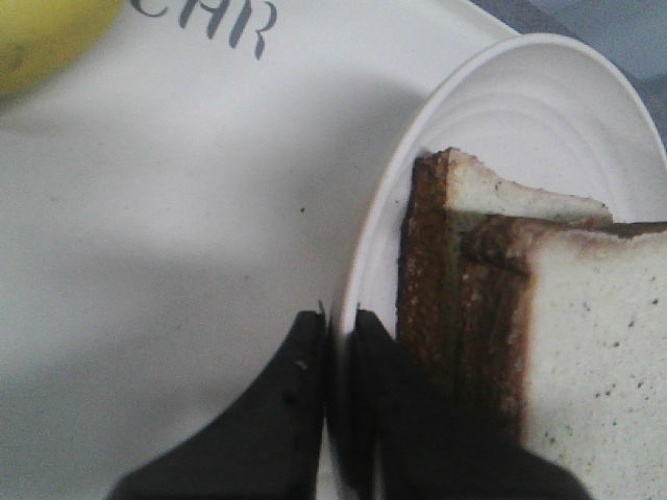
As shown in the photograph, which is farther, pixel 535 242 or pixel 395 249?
pixel 395 249

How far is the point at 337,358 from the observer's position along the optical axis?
0.368 feet

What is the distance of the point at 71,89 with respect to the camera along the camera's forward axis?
0.581 feet

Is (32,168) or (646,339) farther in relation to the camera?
(32,168)

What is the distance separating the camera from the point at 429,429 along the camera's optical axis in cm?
7.1

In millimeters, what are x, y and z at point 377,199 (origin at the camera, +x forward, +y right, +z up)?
(117, 10, 6)

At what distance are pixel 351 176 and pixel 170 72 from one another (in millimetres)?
95

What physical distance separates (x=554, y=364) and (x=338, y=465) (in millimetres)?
56

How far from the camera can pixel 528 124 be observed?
0.198 meters

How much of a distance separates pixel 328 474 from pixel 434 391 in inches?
1.78

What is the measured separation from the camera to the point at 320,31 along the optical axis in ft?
0.850

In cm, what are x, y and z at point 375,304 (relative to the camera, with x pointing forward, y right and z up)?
(15.2, 1.2, -2.3)

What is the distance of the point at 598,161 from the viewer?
21.9 centimetres

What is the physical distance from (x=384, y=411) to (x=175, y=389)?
0.121m

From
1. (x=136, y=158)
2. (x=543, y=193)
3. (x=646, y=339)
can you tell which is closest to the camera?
(x=646, y=339)

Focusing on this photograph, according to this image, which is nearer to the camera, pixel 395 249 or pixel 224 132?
pixel 395 249

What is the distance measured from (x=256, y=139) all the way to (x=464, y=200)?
0.346 feet

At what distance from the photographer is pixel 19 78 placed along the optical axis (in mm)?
135

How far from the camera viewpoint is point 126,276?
0.573ft

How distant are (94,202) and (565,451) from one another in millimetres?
158

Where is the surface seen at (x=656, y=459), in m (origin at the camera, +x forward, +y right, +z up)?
(0.148, 0.093, -0.067)

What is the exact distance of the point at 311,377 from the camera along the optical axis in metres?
0.091

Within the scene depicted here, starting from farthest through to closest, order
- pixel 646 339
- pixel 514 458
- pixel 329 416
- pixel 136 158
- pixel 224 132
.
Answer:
pixel 224 132 > pixel 136 158 > pixel 646 339 > pixel 329 416 > pixel 514 458
